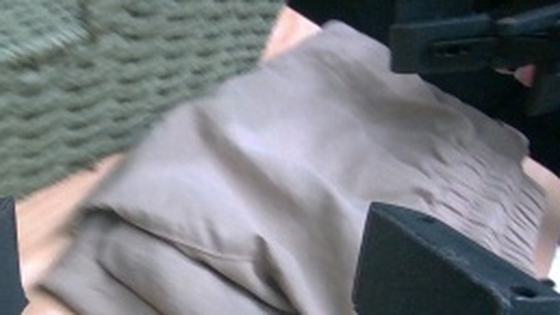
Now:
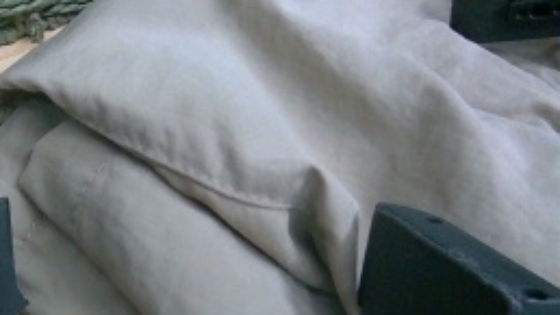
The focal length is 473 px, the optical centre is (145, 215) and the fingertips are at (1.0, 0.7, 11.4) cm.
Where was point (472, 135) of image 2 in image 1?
[347, 217]
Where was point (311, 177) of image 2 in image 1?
[258, 240]
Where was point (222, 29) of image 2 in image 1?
[206, 159]
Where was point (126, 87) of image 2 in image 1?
[156, 203]
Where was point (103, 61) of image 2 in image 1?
[142, 189]
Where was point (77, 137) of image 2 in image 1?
[131, 232]
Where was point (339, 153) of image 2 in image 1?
[280, 230]
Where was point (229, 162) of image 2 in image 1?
[213, 238]
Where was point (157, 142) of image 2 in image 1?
[174, 231]
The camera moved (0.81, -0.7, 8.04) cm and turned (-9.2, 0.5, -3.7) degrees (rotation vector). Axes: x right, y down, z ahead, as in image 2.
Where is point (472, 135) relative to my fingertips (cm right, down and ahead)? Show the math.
Same point in image 1: (347, 217)
Lens distortion: small
Without the rotation = (347, 217) rotated by (9.2, -0.5, 3.7) degrees = (346, 154)
Parallax in x = 346 − 472 = -126 px
Pixels from centre = 346 − 145 = 201 px
Depth = (focal length × move right − pixels from centre × move ahead) / parallax = (473 × 0.81 − 201 × 8.04) / (-126) = (383.13 − 1616.04) / (-126) = -1232.91 / (-126) = 9.8 cm
Right of the camera = (x − centre x) × depth / focal length = (472 − 145) × 9.8 / 473 = 6.8 cm
Down from the camera = (y − centre y) × depth / focal length = (135 − 215) × 9.8 / 473 = -1.7 cm
From the fingertips = (right, down, depth) − fingertips = (6.8, -1.7, 9.8) − (1.0, 0.7, 11.4) = (5.8, -2.4, -1.6) cm
Between the fingers? no
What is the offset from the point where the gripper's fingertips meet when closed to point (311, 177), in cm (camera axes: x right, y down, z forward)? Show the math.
Same point in image 1: (258, 240)
Lens distortion: small
Without the rotation = (258, 240) rotated by (9.2, -0.5, 3.7) degrees = (255, 171)
Parallax in x = 255 − 311 = -56 px
Pixels from centre = 255 − 145 = 110 px
Depth = (focal length × move right − pixels from centre × move ahead) / parallax = (473 × 0.81 − 110 × 8.04) / (-56) = (383.13 − 884.4) / (-56) = -501.27 / (-56) = 9.0 cm
Right of the camera = (x − centre x) × depth / focal length = (311 − 145) × 9.0 / 473 = 3.2 cm
Down from the camera = (y − centre y) × depth / focal length = (177 − 215) × 9.0 / 473 = -0.7 cm
From the fingertips = (right, down, depth) − fingertips = (3.2, -0.7, 9.0) − (1.0, 0.7, 11.4) = (2.2, -1.4, -2.4) cm
Between the fingers? no
